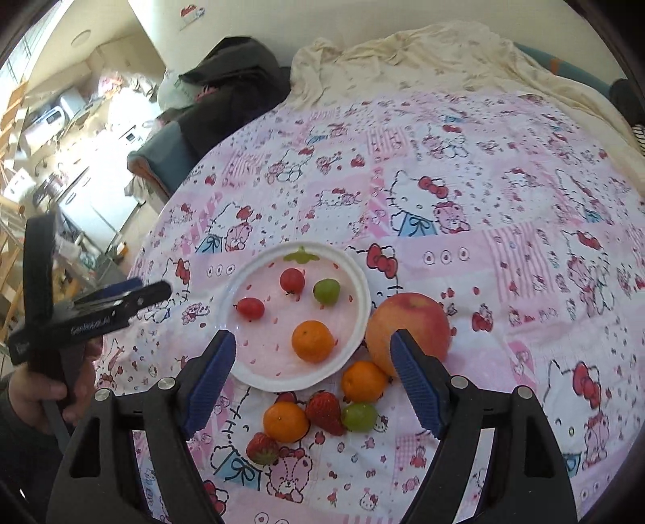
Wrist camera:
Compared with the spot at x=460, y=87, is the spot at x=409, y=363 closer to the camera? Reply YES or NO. YES
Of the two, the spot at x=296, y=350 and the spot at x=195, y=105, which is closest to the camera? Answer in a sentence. Of the spot at x=296, y=350 and the spot at x=195, y=105, the camera is closer to the spot at x=296, y=350.
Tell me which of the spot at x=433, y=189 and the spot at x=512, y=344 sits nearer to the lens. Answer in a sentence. From the camera's viewpoint, the closer of the spot at x=433, y=189 and the spot at x=512, y=344 is the spot at x=512, y=344.
